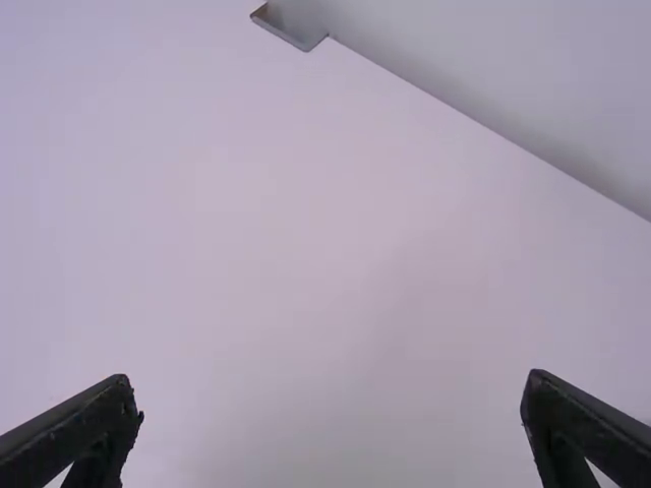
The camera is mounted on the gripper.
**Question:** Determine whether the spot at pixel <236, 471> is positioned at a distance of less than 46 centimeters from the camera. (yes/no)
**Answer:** yes

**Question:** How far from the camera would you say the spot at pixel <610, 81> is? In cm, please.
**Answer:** around 27.7 centimeters

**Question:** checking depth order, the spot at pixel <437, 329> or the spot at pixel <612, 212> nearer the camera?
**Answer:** the spot at pixel <437, 329>

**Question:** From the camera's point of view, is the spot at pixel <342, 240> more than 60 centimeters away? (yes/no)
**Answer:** no

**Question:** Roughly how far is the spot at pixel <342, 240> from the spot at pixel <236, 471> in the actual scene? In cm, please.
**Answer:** around 14.3 centimeters

